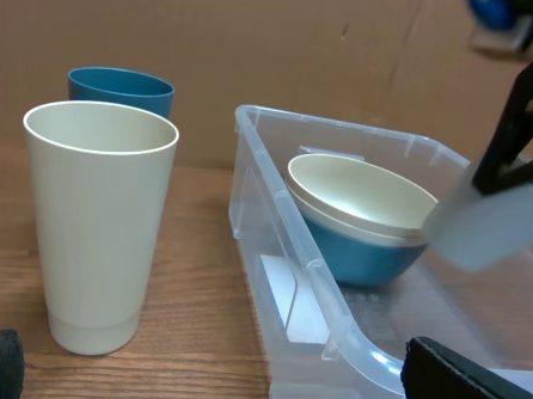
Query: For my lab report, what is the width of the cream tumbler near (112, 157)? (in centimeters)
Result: I'd say 7.4cm.
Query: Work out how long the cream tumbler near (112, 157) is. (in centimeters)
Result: Roughly 17.7cm at its longest.
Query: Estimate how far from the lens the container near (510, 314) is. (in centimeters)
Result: It's 36.3cm away.
